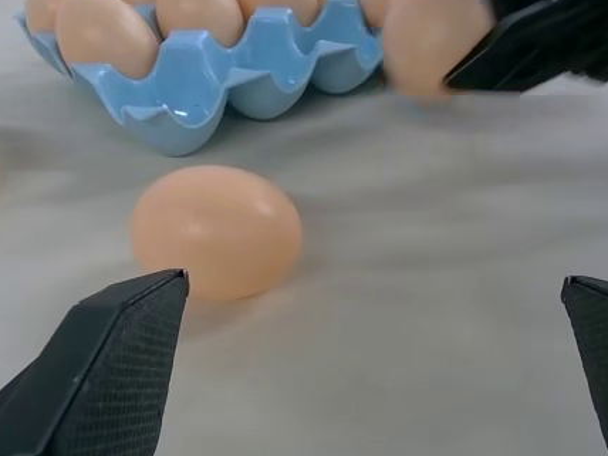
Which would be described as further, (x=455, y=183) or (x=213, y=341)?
(x=455, y=183)

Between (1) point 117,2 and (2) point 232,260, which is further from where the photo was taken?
(1) point 117,2

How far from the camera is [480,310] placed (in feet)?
0.541

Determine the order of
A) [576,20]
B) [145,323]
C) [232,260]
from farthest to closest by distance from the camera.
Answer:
[576,20], [232,260], [145,323]

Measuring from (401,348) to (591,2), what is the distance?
5.82 inches

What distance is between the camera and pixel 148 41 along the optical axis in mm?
247

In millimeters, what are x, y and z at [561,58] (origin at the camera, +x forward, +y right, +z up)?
(210, 98, 65)

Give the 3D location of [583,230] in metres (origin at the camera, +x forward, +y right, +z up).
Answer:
(0.195, 0.100, -0.001)

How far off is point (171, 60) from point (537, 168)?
16.1 centimetres

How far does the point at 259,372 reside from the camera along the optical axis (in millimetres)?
148

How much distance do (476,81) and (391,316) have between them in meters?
0.112

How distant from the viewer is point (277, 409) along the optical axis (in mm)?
138

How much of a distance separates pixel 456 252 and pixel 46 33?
0.683 feet

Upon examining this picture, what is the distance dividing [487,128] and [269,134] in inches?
3.99

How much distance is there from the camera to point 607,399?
8.4cm

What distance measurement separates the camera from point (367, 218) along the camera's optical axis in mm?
204

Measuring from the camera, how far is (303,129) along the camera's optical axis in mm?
259

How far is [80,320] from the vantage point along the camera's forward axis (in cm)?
7.5

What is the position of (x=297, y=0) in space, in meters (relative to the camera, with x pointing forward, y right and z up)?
(0.278, -0.003, 0.111)

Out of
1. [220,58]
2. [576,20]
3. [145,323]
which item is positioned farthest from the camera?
[220,58]

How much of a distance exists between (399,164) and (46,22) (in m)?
0.174

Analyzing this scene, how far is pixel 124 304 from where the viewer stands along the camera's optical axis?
0.079 m

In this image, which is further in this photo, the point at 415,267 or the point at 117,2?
the point at 117,2
